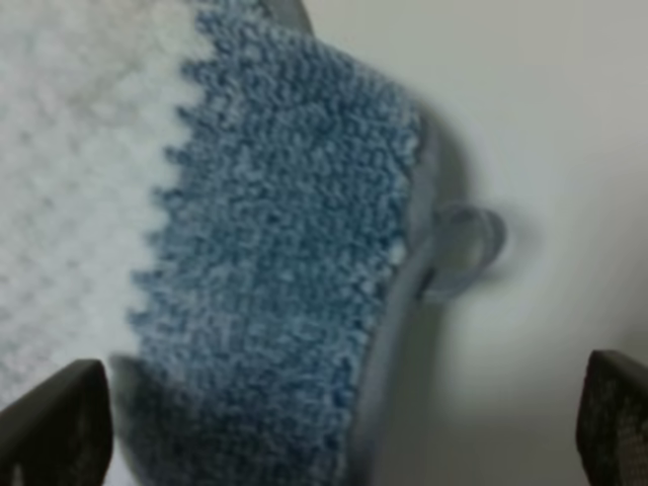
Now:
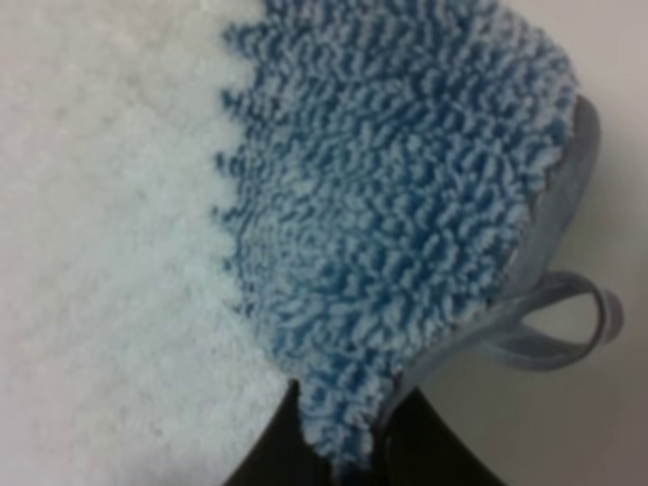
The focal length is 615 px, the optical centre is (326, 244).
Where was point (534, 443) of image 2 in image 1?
out of view
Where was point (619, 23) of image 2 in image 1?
out of view
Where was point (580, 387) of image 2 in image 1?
out of view
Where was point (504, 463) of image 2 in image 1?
out of view
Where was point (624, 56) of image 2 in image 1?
out of view
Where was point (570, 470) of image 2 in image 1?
out of view
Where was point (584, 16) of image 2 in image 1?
out of view
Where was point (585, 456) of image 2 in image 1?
out of view
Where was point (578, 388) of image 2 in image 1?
out of view
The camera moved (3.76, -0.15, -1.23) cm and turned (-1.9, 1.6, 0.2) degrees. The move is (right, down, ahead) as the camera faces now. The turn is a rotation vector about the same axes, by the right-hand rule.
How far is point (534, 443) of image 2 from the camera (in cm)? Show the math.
Match in image 1: out of view, so can't triangulate
Depth: about 19.2 cm
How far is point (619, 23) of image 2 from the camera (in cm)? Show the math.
Match in image 1: out of view, so can't triangulate
Depth: about 16.2 cm
